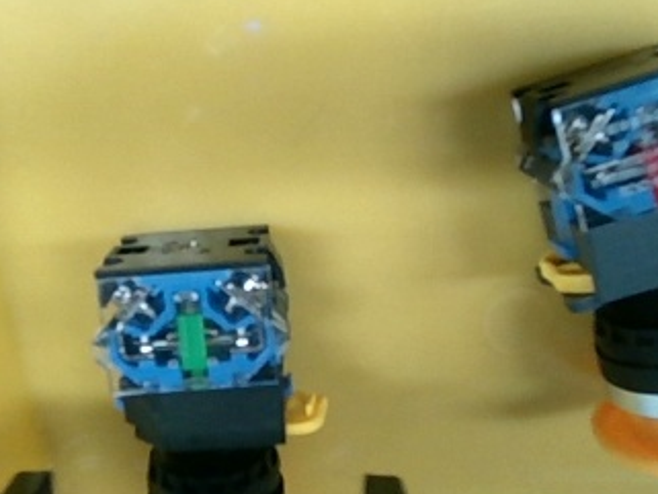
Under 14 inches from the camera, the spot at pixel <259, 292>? yes
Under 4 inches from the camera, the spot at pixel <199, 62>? no
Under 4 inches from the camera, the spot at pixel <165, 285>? no
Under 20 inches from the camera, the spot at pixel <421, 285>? yes
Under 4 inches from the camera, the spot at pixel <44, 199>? no
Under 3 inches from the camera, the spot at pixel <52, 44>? no
